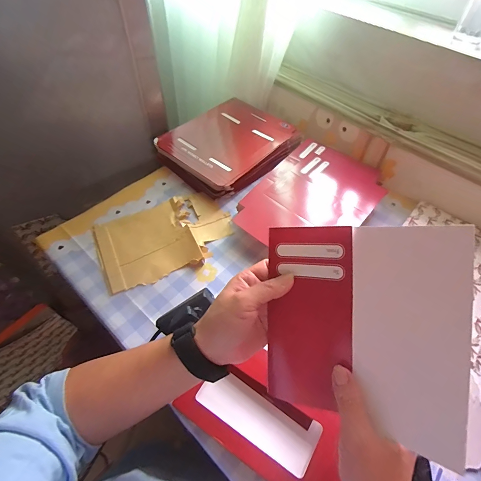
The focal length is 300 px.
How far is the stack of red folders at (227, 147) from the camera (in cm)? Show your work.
Edges: (178, 176), (283, 121)
Physical size ≈ 26.0 cm
Apparent size = √((283 − 178)² + (176 − 121)²) = 119 px
Depth = focal length × physical size ÷ apparent size = 300 × 26.0 ÷ 119 = 65.5 cm
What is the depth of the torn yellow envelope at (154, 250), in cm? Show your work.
Edges: (99, 263), (230, 216)
Physical size ≈ 24.2 cm
Apparent size = √((230 − 99)² + (263 − 216)²) = 139 px
Depth = focal length × physical size ÷ apparent size = 300 × 24.2 ÷ 139 = 52.2 cm
